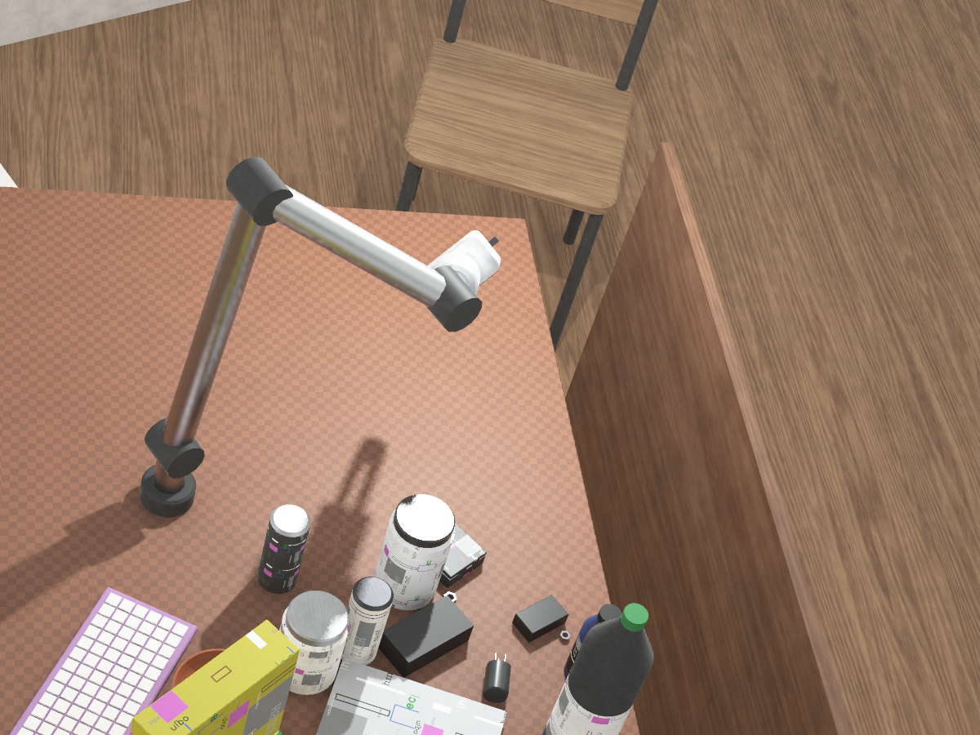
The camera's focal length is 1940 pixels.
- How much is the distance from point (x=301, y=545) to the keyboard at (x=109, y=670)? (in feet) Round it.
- 1 foot
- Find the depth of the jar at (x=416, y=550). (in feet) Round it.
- 8 feet
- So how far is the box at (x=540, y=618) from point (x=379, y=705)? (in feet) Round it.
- 1 foot
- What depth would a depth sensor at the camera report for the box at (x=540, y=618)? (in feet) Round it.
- 9 feet
